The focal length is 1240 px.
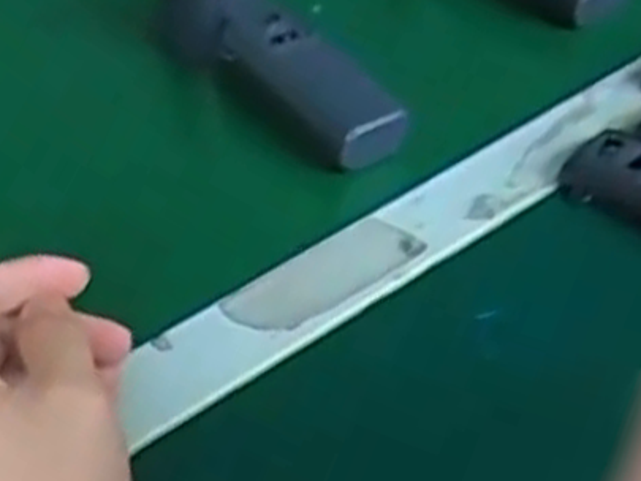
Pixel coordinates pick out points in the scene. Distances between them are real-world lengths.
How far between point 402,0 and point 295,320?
312 millimetres

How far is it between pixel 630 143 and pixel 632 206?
0.107 ft

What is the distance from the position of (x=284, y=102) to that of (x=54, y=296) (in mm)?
208

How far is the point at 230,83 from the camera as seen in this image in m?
0.606

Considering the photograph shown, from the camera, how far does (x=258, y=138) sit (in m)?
0.625

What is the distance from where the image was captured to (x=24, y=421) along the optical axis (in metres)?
0.352

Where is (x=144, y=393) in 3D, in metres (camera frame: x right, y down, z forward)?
(-0.064, 0.056, 0.453)

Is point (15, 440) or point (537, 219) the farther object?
point (537, 219)

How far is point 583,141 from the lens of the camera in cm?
57.3

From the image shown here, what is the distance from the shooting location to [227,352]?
47.2 centimetres

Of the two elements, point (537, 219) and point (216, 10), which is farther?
point (216, 10)

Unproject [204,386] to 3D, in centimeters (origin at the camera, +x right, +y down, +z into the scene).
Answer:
(-4.3, 5.4, 46.0)

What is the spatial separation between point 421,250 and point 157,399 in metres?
0.133

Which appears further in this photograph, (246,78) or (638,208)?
(246,78)

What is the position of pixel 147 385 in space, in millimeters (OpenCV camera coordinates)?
(-64, 54, 457)

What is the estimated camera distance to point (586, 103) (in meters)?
0.595

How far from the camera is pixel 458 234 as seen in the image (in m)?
0.528

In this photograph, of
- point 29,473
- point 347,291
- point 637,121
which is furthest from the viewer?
point 637,121

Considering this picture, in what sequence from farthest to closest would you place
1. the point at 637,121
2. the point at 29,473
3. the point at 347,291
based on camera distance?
the point at 637,121, the point at 347,291, the point at 29,473

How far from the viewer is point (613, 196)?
0.537m

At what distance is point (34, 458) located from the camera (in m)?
0.346

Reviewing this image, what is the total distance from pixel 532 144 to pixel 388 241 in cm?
9.9
